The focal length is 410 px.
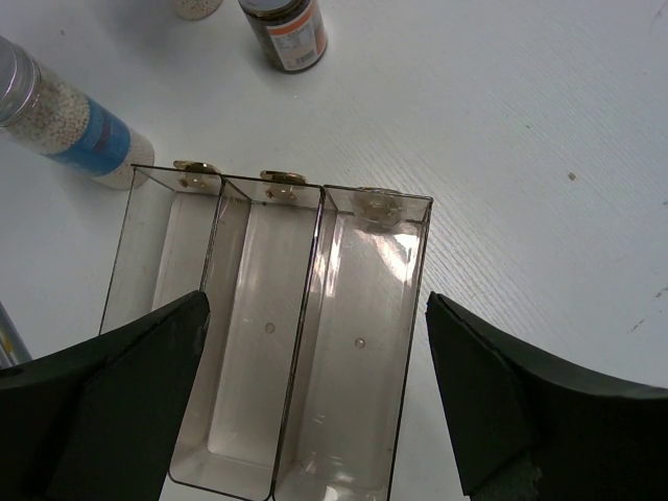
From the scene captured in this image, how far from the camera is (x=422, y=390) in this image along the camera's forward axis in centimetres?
32.9

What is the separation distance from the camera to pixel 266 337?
354 mm

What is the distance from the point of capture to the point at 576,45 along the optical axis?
352 mm

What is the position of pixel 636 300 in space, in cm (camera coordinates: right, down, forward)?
(23.6, 3.4, 31.6)

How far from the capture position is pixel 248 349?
0.355 metres

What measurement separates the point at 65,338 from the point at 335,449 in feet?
0.893

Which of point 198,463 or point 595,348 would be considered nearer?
point 595,348

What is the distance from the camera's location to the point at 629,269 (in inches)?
12.60

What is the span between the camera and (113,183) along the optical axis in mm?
377

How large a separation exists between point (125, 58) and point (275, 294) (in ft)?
0.967

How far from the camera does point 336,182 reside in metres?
0.366

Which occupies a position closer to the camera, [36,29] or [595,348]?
[595,348]

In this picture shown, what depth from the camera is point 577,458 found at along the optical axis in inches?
2.36

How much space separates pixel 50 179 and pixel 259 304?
25.8 centimetres

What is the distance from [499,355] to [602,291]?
291mm

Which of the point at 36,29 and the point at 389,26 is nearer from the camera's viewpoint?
the point at 389,26

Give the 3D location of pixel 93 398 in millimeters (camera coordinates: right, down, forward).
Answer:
(-47, 28, 79)

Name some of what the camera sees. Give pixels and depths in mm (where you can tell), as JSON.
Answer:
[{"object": "brown jar", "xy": [288, 31], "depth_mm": 330}, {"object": "clear divided tray", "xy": [282, 344]}]
